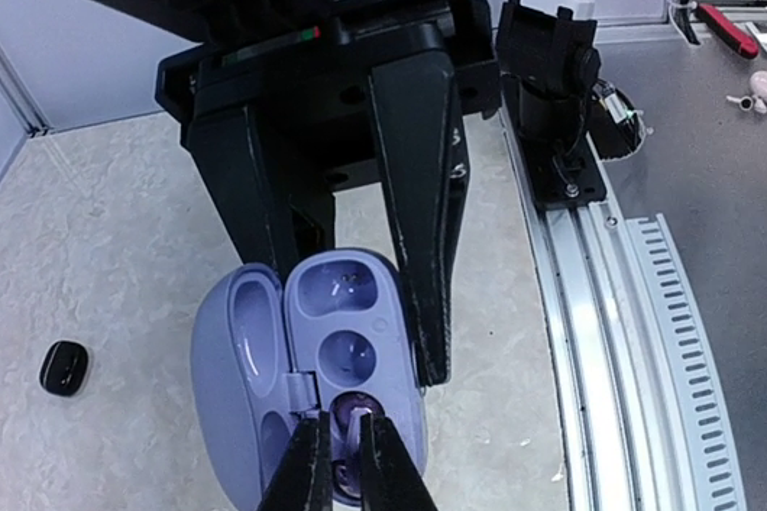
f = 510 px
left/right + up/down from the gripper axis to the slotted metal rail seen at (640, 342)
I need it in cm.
right 22.7 cm; down 16.3 cm
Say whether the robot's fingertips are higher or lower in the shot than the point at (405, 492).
higher
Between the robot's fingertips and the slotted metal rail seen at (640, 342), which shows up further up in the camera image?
the slotted metal rail seen at (640, 342)
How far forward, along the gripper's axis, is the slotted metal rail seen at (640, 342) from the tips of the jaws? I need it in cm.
approximately 17.6 cm
